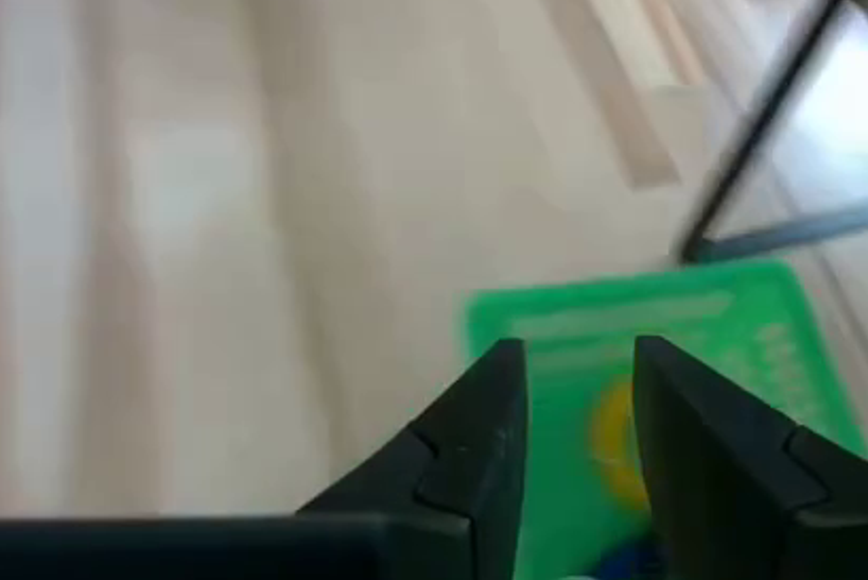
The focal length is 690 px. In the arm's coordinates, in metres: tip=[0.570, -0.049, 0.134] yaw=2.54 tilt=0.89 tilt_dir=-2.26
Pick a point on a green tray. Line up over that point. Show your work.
Green tray: pixel (728, 309)
Spot straight below the gripper: (514, 529)
Error right in the image: about 0.070 m
Error up in the image: about 0.068 m
Image right, in the arm's axes = (cos(yaw), sin(yaw)) = (cos(2.54), sin(2.54)) = (-0.824, 0.566)
Image up, in the arm's axes = (-sin(yaw), cos(yaw)) = (-0.566, -0.824)
Move = error right * image right + error up * image up = 0.070 * (-0.824, 0.566) + 0.068 * (-0.566, -0.824) = (-0.096, -0.016) m
Goal = tip + move = (0.570, -0.049) + (-0.096, -0.016) = (0.474, -0.065) m
Distance to move = sqrt((-0.096)^2 + (-0.016)^2) = 0.097 m
Lined up before the move (within 0.02 m)? 0.097 >= 0.02, so no
